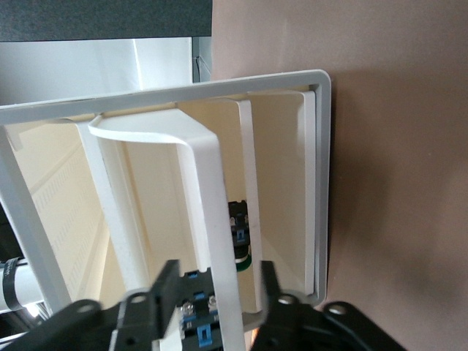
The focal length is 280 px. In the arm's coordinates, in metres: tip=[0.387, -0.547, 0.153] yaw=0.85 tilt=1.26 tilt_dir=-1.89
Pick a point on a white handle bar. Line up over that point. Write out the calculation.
White handle bar: at (211, 219)
Spot straight below the gripper: (421, 227)
Gap right in the picture ≈ 0.014 m, after correcting for the viewing angle (in raw pixels, the point is left of the landing spot)
Gap up in the picture ≈ 0.057 m
Picture right, in the arm's axes = (cos(yaw), sin(yaw)) = (cos(0.85), sin(0.85)) = (0.660, 0.751)
Picture up, in the arm's axes = (-sin(yaw), cos(yaw)) = (-0.751, 0.660)
Move = gap right × picture right + gap up × picture up = 0.014 × (0.660, 0.751) + 0.057 × (-0.751, 0.660) = (-0.034, 0.048) m
Goal = tip + move = (0.387, -0.547) + (-0.034, 0.048) = (0.353, -0.499) m
Distance to move = √((-0.034)² + 0.048²) = 0.059 m
Already lined up (within 0.02 m)? 0.059 ≥ 0.02, so no
